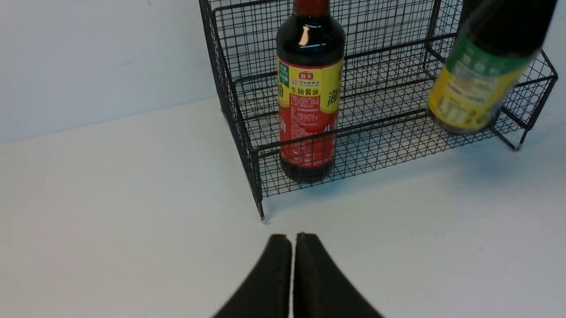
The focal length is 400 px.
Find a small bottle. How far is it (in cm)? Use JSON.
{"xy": [502, 34], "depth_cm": 28.8}
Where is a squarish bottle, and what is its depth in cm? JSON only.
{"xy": [311, 38], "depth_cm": 33.4}
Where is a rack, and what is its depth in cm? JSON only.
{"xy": [401, 30], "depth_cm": 68.1}
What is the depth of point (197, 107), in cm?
64.3
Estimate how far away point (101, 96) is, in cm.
58.9
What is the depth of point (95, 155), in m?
0.563
